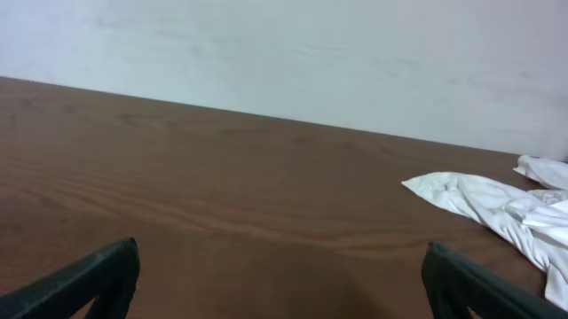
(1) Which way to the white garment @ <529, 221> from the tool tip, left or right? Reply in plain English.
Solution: The white garment @ <529, 221> is positioned to the gripper's right.
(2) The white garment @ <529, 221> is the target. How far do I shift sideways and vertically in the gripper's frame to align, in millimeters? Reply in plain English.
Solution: The alignment correction needed for the white garment @ <529, 221> in the gripper frame is 315 mm to the right and 154 mm down.
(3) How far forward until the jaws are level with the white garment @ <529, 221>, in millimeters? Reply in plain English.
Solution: Measured along the approach axis, the fingertips are short of the white garment @ <529, 221> by 228 mm.
